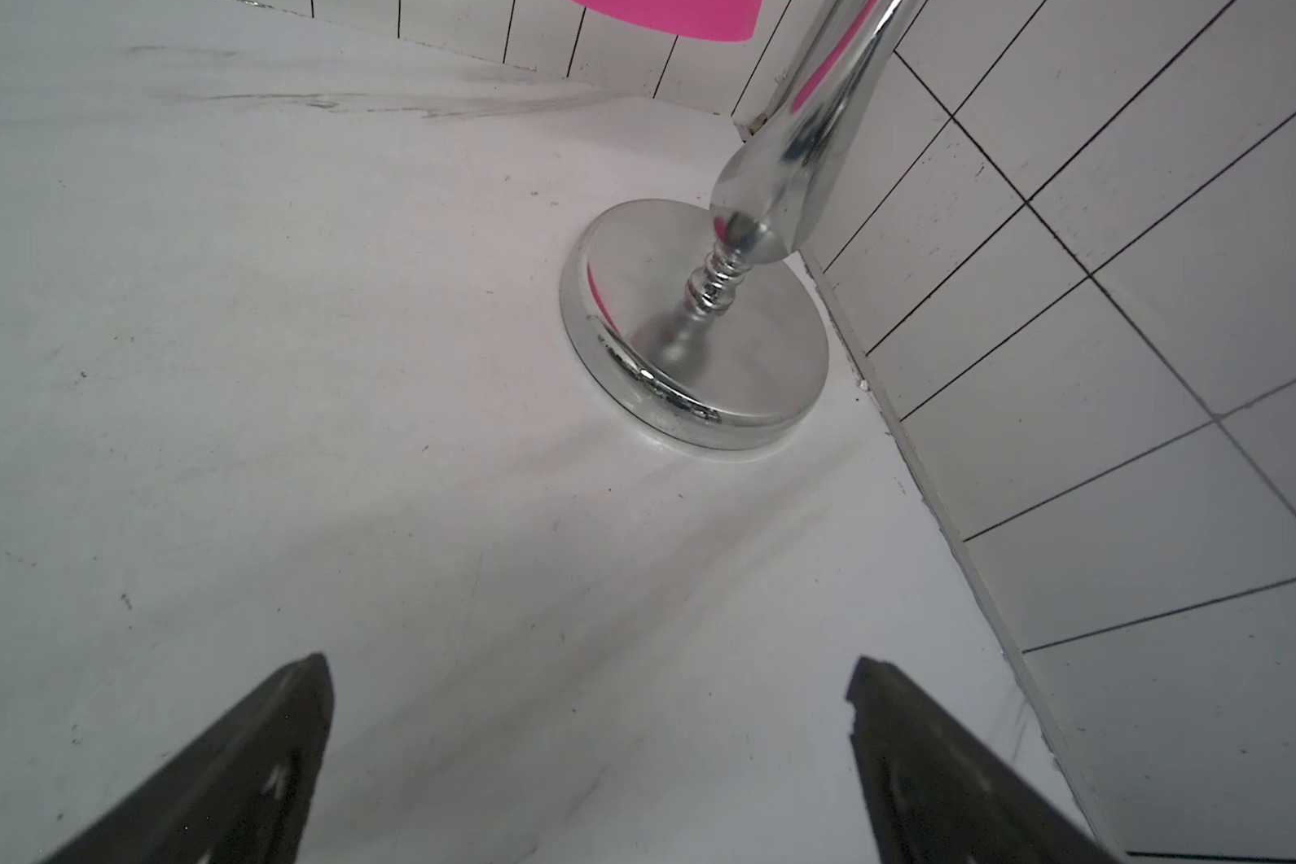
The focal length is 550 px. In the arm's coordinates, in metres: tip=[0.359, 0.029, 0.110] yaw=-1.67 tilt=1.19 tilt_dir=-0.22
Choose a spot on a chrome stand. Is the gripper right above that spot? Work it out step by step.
Chrome stand: pixel (694, 348)
Where the gripper would land: (502, 770)
Error right in the image: about 0.070 m
Error up in the image: about 0.157 m
Image right, in the arm's axes = (cos(yaw), sin(yaw)) = (cos(-1.67), sin(-1.67)) = (-0.099, -0.995)
Image up, in the arm's axes = (-sin(yaw), cos(yaw)) = (0.995, -0.099)
Move = error right * image right + error up * image up = 0.070 * (-0.099, -0.995) + 0.157 * (0.995, -0.099) = (0.149, -0.085) m
Goal = tip + move = (0.359, 0.029) + (0.149, -0.085) = (0.508, -0.056) m
Distance to move = sqrt(0.149^2 + (-0.085)^2) = 0.172 m
Lined up (within 0.02 m)? 0.172 >= 0.02, so no
